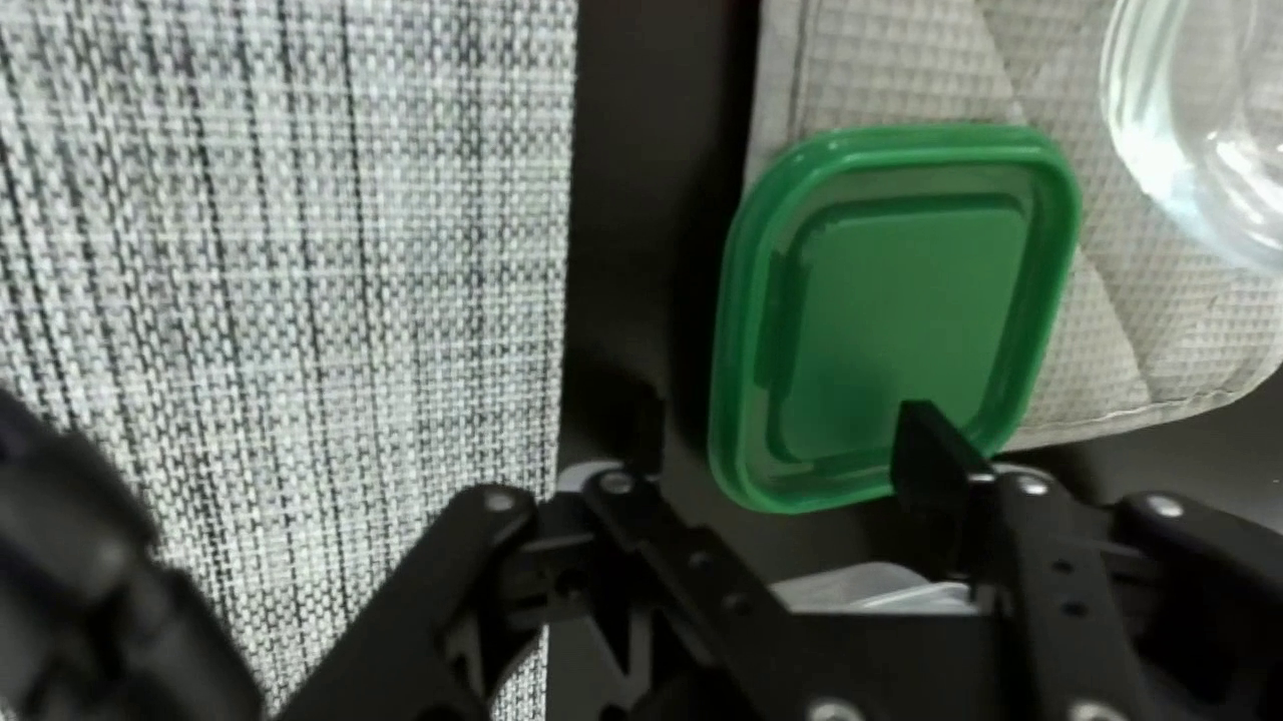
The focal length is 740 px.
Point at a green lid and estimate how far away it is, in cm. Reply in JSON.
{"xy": [906, 226], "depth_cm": 15.1}
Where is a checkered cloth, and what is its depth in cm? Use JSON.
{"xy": [287, 158], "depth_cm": 11.5}
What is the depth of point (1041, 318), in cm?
17.2
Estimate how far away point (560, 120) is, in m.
0.128
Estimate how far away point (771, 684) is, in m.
0.072
